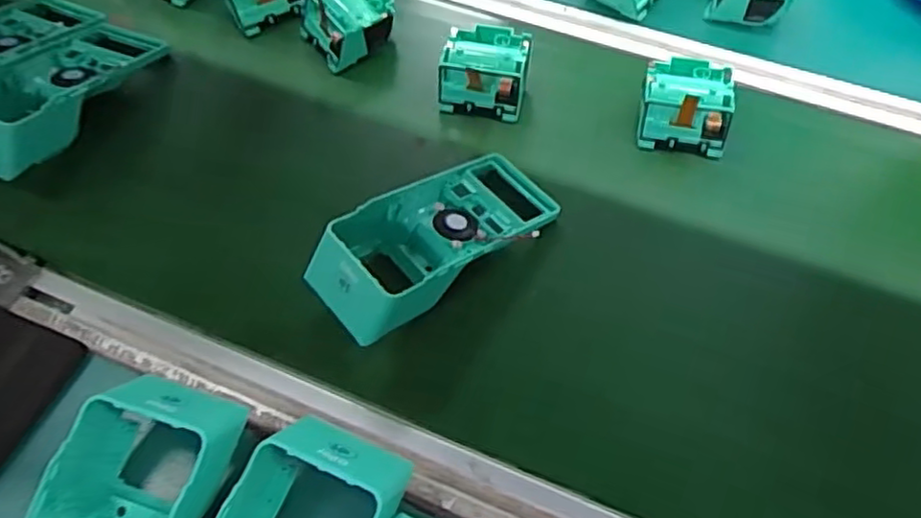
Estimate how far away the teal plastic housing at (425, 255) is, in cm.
51.8
